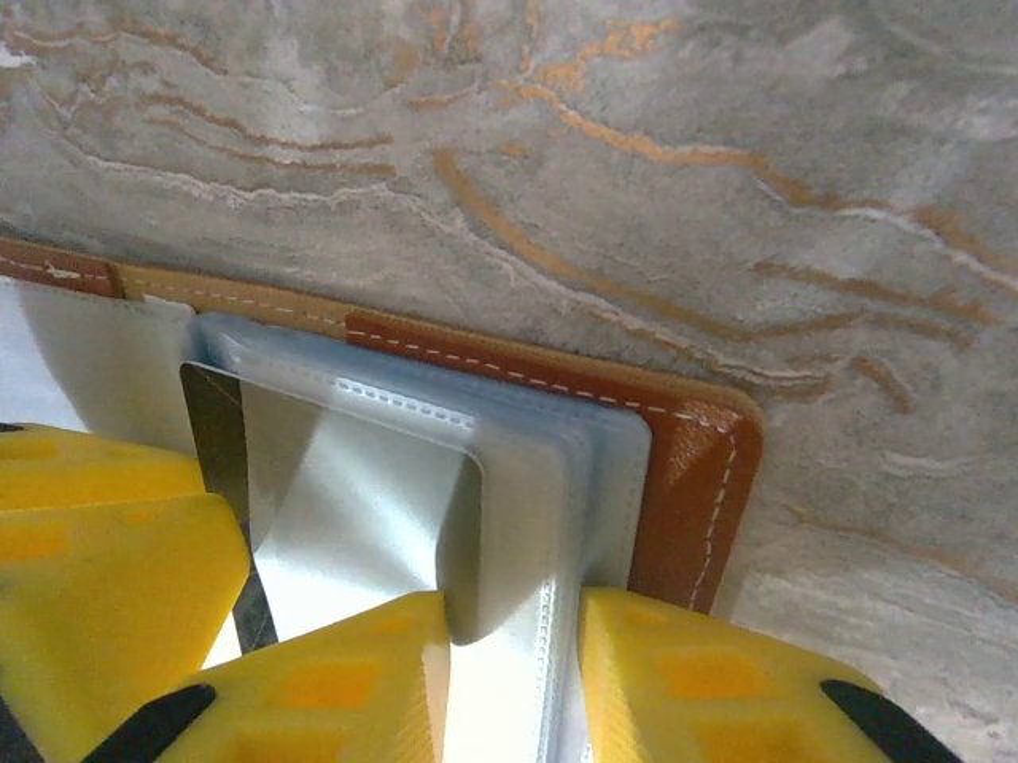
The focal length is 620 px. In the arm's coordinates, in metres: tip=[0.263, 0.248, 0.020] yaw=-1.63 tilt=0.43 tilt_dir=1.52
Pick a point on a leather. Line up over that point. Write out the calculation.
Leather: pixel (705, 425)
Going straight down, the gripper lands at: (518, 617)
Offset right in the image ≈ 0.022 m
Offset up in the image ≈ 0.034 m
Image right, in the arm's axes = (cos(yaw), sin(yaw)) = (cos(-1.63), sin(-1.63)) = (-0.059, -0.998)
Image up, in the arm's axes = (-sin(yaw), cos(yaw)) = (0.998, -0.059)
Move = offset right × image right + offset up × image up = 0.022 × (-0.059, -0.998) + 0.034 × (0.998, -0.059) = (0.033, -0.024) m
Target = tip + move = (0.263, 0.248) + (0.033, -0.024) = (0.296, 0.224) m
Length of the move = √(0.033² + (-0.024)²) = 0.041 m
Lined up already (within 0.02 m)? 0.041 ≥ 0.02, so no
